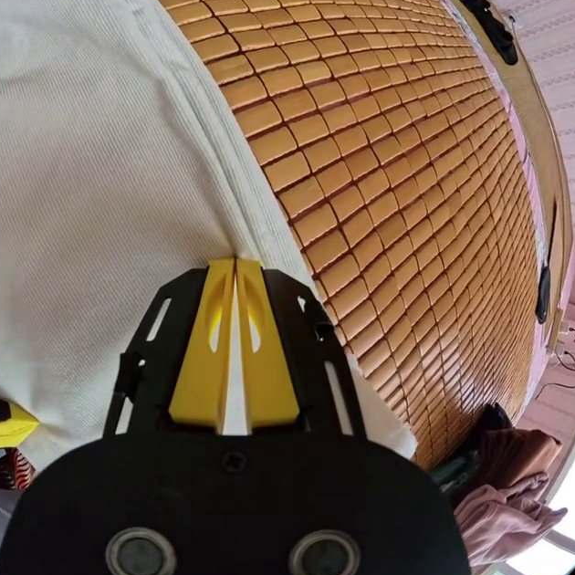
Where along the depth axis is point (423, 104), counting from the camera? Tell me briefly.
The distance from the camera to point (423, 104) is 26.7 centimeters.
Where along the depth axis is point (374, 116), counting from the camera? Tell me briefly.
The distance from the camera to point (374, 116) is 23.4 centimeters.
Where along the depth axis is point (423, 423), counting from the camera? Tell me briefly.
The distance from the camera to point (423, 423) is 36.0 centimeters.
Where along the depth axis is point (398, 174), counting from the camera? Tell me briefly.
The distance from the camera to point (398, 174) is 25.6 centimeters.
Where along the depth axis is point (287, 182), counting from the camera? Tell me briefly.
The distance from the camera to point (287, 182) is 20.3 centimeters.
